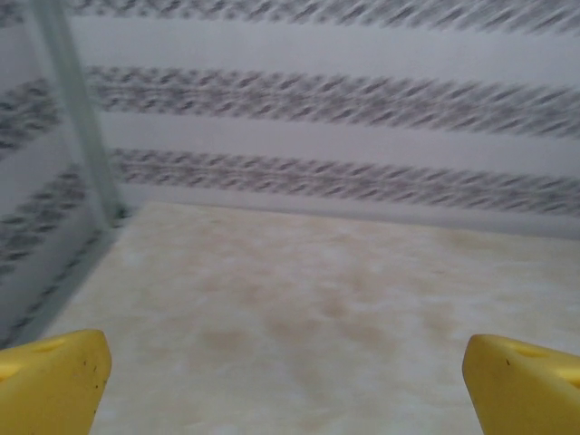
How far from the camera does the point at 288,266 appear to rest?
530 millimetres

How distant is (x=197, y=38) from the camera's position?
0.486m

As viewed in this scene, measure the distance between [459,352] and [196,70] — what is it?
0.510 m

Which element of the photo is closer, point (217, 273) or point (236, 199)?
point (217, 273)

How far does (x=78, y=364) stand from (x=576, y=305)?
0.601 metres

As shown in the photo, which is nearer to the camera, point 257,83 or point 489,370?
point 489,370

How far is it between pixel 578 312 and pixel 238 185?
52.7cm

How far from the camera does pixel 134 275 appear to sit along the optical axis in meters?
0.511

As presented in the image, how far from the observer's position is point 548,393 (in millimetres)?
66

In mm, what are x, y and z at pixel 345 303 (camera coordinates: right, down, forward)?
(83, 110, 477)

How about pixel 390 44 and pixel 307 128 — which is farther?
pixel 307 128

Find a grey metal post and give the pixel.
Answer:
(79, 109)

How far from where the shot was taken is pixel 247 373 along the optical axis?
394mm

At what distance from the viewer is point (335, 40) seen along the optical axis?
471 millimetres

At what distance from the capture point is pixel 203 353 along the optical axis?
0.413 m

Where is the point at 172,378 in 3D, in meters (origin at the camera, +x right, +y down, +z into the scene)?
(-0.122, 0.173, 0.389)

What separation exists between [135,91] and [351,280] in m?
0.428

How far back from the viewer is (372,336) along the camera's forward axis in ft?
1.427
